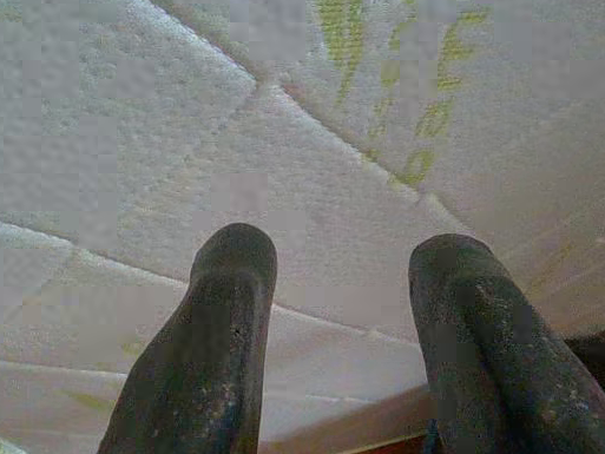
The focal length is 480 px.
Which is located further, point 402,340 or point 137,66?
point 402,340

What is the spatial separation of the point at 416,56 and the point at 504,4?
0.099ft

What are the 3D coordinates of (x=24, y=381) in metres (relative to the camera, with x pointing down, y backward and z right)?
(0.088, -0.271, -0.158)

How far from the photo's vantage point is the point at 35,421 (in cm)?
31.9

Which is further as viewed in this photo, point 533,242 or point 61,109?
point 533,242

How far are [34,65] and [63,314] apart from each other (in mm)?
134

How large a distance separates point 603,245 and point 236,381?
0.33 m

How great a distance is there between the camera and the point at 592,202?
0.26m

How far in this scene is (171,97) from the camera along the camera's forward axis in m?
0.15

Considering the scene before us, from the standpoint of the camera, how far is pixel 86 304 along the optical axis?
22.3cm

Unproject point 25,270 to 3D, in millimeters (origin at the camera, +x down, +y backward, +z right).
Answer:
(18, -195, -113)

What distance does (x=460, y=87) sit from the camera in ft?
0.56

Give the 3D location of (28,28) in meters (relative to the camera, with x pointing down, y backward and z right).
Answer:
(-0.051, -0.123, -0.070)

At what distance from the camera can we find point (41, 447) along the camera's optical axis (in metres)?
0.36

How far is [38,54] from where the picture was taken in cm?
12.8

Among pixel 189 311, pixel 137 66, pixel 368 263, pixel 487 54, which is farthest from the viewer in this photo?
pixel 368 263

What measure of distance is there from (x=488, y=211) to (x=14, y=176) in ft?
0.68

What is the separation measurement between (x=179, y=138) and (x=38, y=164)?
46mm

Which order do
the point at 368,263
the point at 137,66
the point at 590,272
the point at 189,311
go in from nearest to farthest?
the point at 189,311 < the point at 137,66 < the point at 368,263 < the point at 590,272

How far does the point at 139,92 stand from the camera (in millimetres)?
144

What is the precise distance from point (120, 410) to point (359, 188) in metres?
0.15

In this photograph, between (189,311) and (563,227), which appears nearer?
(189,311)

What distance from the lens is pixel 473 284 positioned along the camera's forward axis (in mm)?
75
